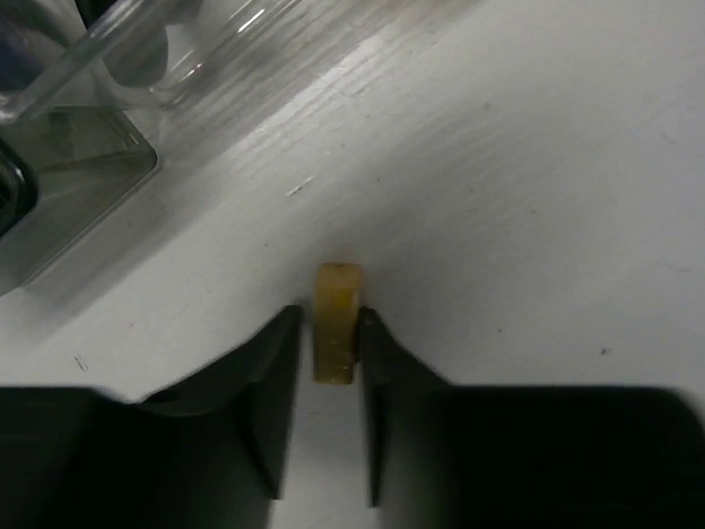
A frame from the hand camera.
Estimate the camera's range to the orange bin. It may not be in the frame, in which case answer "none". none
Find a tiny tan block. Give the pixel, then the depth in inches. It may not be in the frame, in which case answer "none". <338, 320>, 5.5 inches
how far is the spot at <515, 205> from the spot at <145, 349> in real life 5.3 inches.
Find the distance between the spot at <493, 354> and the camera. 6.2 inches.
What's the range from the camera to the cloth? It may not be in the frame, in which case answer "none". none
